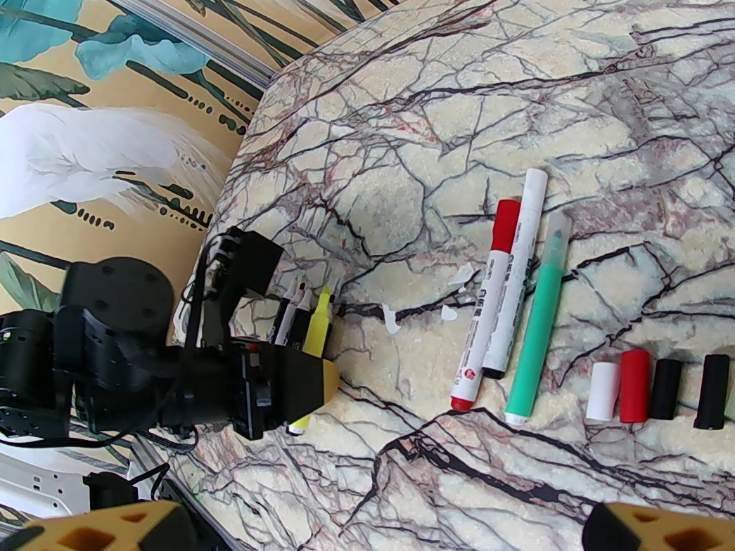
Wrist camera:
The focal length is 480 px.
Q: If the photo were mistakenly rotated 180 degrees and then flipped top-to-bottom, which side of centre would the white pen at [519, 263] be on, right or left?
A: Left.
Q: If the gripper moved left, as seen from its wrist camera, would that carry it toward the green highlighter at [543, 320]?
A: No.
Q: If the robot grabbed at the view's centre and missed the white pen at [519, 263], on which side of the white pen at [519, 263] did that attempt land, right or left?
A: Left.
